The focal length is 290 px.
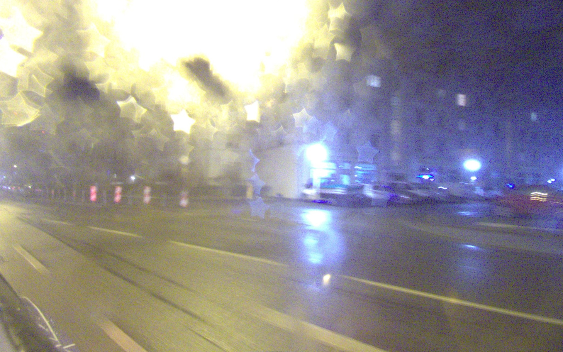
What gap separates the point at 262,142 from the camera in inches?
1257

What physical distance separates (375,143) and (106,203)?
2547 centimetres

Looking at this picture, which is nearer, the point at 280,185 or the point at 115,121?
the point at 280,185

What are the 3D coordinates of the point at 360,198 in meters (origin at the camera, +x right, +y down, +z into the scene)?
(5.57, 1.52, 19.56)

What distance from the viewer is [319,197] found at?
2119 centimetres

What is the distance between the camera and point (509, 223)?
31.1 feet

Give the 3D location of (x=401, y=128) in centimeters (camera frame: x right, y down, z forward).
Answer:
(1327, -483, 3112)

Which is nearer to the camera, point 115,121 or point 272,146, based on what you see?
point 272,146

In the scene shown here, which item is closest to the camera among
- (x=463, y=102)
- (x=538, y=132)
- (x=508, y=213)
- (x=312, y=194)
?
(x=508, y=213)

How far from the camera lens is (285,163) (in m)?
26.7

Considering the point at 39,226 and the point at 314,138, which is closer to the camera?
the point at 39,226

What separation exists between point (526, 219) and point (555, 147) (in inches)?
1955

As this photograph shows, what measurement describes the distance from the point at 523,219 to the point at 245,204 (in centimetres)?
1308

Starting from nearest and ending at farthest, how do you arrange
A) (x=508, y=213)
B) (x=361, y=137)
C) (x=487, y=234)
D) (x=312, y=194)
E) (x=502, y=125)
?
(x=487, y=234)
(x=508, y=213)
(x=312, y=194)
(x=361, y=137)
(x=502, y=125)

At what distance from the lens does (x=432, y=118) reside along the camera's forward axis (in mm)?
33071

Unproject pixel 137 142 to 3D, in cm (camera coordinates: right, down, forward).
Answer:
(-2088, -478, 4384)

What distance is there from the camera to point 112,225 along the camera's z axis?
1891 cm

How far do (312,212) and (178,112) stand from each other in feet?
91.8

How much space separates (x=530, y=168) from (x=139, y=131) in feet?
190

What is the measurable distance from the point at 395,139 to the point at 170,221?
24.3 m

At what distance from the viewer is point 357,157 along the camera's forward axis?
27922 mm

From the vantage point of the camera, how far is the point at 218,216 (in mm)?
11637

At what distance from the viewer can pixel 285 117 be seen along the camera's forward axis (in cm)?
2689
